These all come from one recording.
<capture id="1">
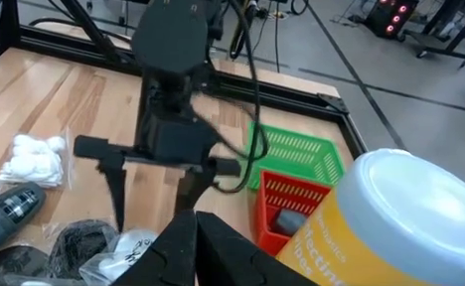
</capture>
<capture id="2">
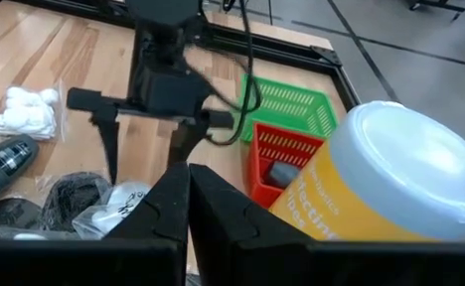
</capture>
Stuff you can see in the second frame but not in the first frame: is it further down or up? Down
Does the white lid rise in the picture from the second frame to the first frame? No
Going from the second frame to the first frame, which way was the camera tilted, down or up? Up
